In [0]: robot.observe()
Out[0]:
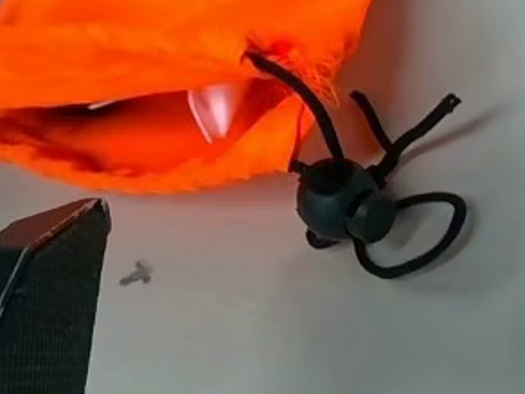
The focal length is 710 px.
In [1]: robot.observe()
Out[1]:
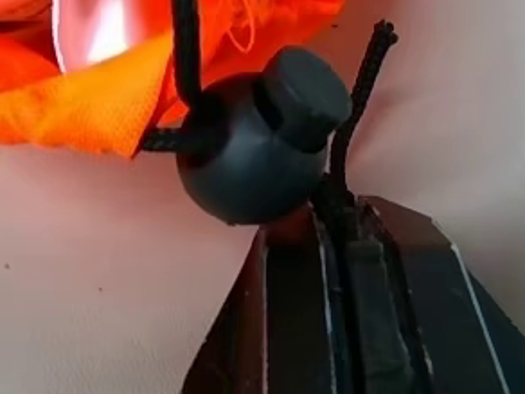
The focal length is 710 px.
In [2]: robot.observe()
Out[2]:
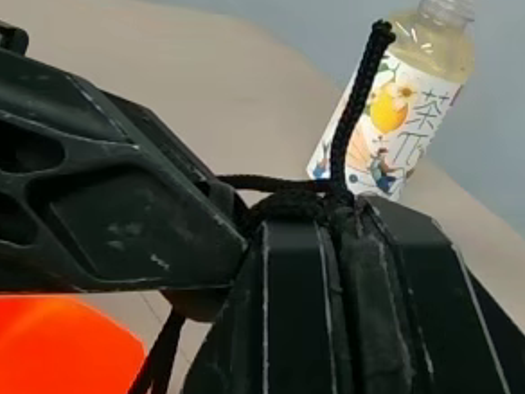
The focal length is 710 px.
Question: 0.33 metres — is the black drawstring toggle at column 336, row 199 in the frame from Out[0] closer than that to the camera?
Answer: yes

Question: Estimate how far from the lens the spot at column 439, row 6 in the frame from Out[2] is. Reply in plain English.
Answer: Maybe 0.446 metres.

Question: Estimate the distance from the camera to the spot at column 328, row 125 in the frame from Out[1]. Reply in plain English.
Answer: Somewhere near 0.075 metres.

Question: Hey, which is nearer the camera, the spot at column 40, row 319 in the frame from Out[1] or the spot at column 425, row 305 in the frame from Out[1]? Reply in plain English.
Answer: Should be the spot at column 425, row 305 in the frame from Out[1].

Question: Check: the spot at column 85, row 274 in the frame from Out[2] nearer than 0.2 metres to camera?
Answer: yes

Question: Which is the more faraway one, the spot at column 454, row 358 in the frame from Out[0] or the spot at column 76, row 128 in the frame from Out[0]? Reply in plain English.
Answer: I think the spot at column 76, row 128 in the frame from Out[0].

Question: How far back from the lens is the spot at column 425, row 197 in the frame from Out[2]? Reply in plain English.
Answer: Approximately 0.623 metres.

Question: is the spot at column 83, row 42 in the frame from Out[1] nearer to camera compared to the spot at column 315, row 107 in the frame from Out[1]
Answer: no

